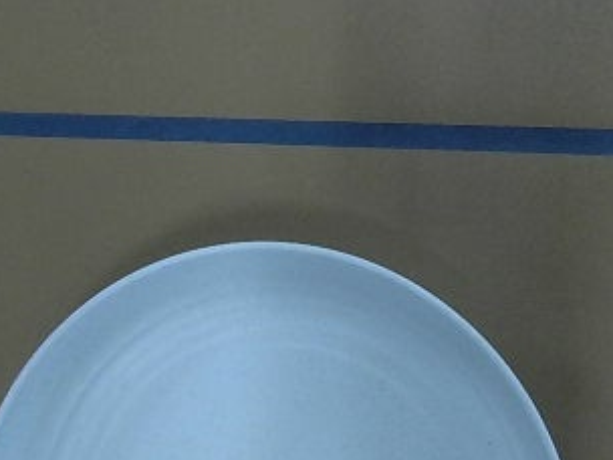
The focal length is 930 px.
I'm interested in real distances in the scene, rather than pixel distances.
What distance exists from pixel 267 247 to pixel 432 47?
0.102 metres

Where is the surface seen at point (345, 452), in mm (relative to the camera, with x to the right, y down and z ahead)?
(16, 86, 365)

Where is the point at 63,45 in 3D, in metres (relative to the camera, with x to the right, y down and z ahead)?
(-0.102, -0.078, 0.411)

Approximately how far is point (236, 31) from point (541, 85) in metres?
0.127

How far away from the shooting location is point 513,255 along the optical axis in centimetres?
35.4

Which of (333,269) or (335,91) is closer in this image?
(333,269)

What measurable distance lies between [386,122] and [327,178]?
0.033 meters

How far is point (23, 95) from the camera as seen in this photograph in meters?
0.416

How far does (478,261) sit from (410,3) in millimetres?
107

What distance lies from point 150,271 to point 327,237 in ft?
0.226

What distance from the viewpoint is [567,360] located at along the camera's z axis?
34.6 cm

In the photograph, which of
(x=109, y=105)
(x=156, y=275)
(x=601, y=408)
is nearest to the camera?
(x=601, y=408)

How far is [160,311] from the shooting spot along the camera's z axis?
14.75 inches

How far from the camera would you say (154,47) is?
40.0cm

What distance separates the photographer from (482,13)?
0.361 m

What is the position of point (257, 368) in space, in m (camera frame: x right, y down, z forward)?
(-0.019, 0.054, 0.376)

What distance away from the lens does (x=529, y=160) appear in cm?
35.3

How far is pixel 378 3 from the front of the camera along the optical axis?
373 millimetres

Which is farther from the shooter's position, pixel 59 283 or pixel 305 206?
pixel 59 283

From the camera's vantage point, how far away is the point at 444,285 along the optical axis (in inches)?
14.23

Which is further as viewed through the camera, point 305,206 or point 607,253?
point 305,206

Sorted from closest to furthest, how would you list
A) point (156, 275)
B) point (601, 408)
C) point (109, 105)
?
point (601, 408) < point (156, 275) < point (109, 105)

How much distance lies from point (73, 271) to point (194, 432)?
0.280 feet
